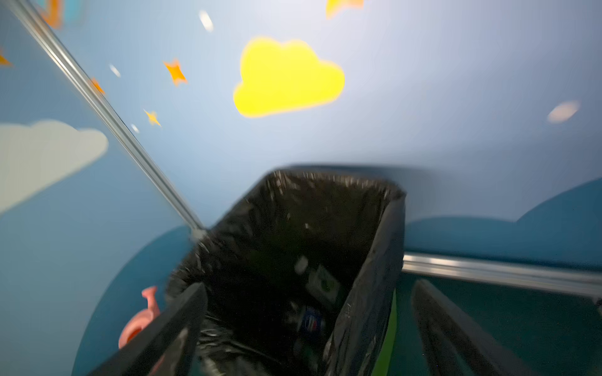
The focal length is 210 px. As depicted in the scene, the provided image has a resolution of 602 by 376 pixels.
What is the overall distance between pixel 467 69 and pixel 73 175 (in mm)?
930

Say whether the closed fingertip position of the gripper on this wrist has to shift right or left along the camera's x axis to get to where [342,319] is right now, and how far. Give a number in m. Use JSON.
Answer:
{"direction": "right", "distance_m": 0.040}

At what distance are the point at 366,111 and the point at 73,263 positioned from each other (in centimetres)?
84.8

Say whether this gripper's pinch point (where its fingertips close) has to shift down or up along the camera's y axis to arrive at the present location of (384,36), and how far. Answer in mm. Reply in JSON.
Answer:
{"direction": "up", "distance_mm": 243}

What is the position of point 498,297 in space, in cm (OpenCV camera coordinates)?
(44.7, 26.9, 48.3)

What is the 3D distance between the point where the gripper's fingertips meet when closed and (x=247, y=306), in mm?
383

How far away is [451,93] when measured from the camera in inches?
13.14

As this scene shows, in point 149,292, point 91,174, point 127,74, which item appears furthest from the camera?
point 149,292

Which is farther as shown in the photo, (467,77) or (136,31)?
(136,31)

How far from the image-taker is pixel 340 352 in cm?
19.1

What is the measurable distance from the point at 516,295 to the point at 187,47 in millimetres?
877

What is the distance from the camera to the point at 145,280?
2.385ft

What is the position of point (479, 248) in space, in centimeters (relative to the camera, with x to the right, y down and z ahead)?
(41.4, 16.7, 49.3)

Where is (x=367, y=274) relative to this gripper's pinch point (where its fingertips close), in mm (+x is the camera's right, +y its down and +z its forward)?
(71, 53, 133)

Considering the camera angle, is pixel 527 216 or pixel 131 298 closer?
pixel 527 216

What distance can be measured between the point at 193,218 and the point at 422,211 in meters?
0.83

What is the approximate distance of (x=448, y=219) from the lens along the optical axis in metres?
0.48

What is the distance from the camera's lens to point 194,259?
0.34m

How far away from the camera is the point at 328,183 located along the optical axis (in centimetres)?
41.0

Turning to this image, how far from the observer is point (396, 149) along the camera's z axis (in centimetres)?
41.8

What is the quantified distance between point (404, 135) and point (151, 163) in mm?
793

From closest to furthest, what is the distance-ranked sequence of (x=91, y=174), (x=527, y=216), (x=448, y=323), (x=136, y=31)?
(x=448, y=323) < (x=527, y=216) < (x=136, y=31) < (x=91, y=174)

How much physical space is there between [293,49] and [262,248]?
1.209ft

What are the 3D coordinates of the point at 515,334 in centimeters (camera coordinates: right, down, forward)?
(43.1, 31.1, 43.0)

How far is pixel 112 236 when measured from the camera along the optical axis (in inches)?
25.92

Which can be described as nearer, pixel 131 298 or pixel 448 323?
pixel 448 323

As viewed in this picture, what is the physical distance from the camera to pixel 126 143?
679 millimetres
